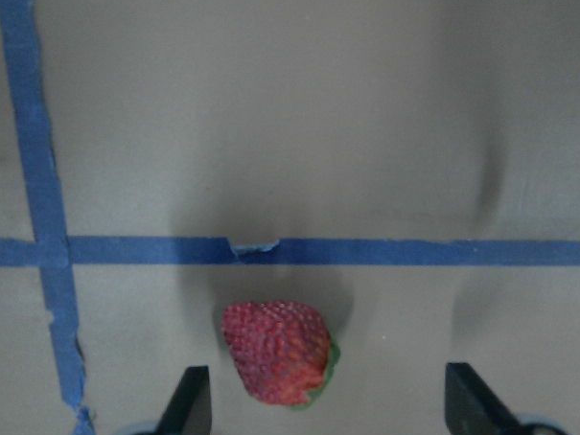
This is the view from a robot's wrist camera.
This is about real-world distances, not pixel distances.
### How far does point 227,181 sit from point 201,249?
1.0 in

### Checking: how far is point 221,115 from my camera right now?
5.0 in

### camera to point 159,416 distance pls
6.5 in

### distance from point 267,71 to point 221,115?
0.7 in

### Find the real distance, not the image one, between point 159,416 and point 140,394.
0.5 in

